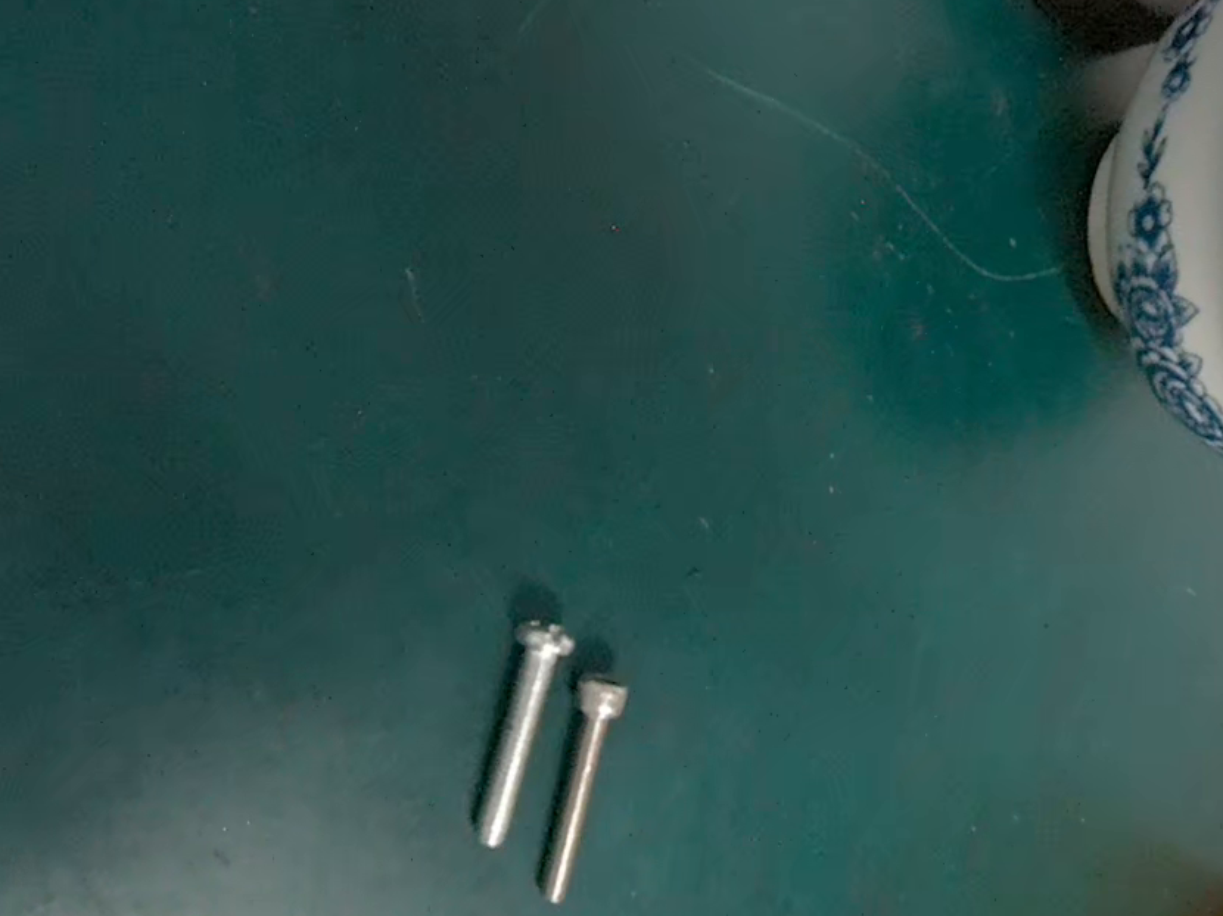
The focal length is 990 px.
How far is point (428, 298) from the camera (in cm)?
14.4
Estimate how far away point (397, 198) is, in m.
0.14
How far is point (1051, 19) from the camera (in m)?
0.21
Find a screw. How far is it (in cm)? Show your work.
Pixel: (542, 642)
Edge pixels: (506, 838), (548, 623)
Size in the image = √((548 − 506)² + (838 − 623)²) = 219 px
Actual size ≈ 3.2 cm
Distance = focal length × actual size ÷ size in the image = 990 × 3.2 ÷ 219 = 14.5 cm
